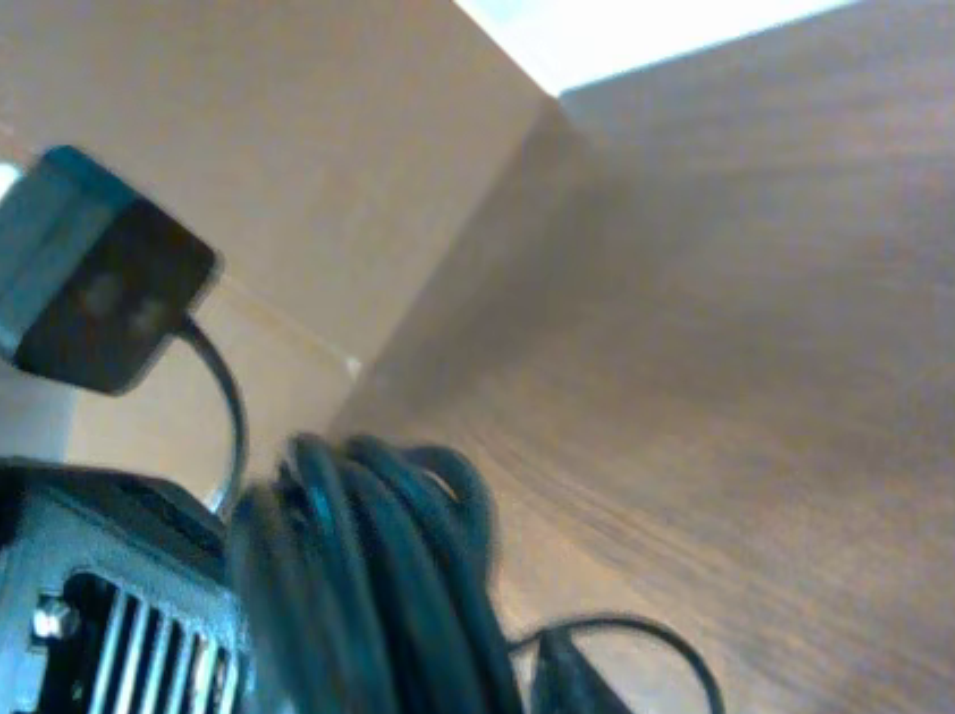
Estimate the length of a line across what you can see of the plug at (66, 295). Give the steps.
True size ≈ 4.3 cm
Endpoints: (14, 366), (142, 195)
Size in pixels = √((142 − 14)² + (366 − 195)²) = 214 px
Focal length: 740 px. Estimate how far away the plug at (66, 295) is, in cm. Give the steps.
Distance = focal length × true size ÷ size in pixels = 740 × 4.3 ÷ 214 = 14.9 cm
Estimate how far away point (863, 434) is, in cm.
33.0
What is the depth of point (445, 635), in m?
0.077
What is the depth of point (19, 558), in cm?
13.3
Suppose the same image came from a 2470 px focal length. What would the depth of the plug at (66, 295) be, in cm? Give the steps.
Distance = focal length × true size ÷ size in pixels = 2470 × 4.3 ÷ 214 = 49.6 cm
